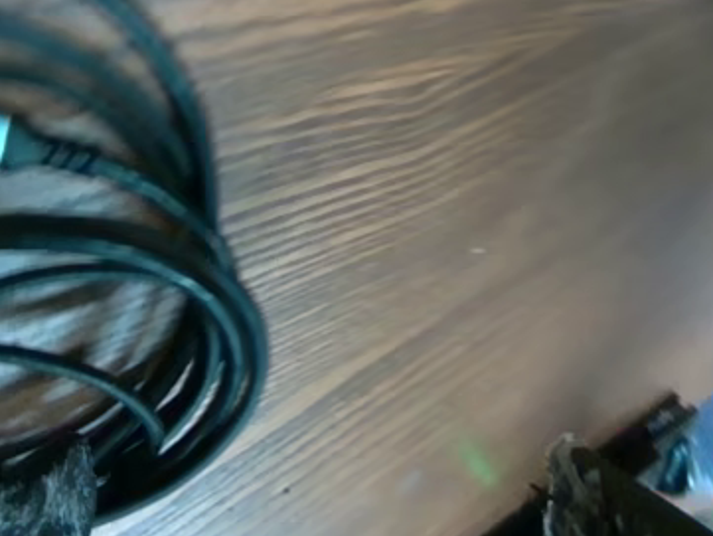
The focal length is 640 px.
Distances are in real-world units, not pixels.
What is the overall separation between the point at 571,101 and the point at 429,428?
0.461ft

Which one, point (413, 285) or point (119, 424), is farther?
point (413, 285)

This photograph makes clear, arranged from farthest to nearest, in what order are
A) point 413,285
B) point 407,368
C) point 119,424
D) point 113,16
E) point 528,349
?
point 528,349 > point 407,368 > point 413,285 > point 119,424 > point 113,16

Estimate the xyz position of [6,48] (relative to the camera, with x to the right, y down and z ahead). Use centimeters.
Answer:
(-6.0, -3.8, 10.7)

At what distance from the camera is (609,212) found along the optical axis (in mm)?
266

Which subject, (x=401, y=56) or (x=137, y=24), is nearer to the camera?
(x=137, y=24)

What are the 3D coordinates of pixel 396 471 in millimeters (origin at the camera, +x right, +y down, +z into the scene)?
(16, 85, 273)

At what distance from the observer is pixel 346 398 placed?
0.733 ft

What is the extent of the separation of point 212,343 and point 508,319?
13.7 cm

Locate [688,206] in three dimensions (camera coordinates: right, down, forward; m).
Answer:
(0.157, -0.029, 0.309)

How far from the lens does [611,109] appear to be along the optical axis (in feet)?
0.746

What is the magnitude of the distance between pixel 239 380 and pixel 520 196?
114 mm

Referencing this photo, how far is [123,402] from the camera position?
0.509ft

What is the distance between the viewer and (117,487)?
17.3 cm

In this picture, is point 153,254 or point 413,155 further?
point 413,155

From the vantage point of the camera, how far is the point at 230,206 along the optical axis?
0.498 ft

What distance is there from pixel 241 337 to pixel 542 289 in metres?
0.143

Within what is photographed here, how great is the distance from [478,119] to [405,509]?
0.187 meters

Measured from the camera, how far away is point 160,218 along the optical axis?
0.143 meters

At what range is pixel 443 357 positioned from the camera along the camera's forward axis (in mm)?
247

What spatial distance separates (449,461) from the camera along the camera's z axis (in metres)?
0.299

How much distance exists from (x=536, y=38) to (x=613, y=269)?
145 millimetres

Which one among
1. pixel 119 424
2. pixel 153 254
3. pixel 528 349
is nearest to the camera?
pixel 153 254
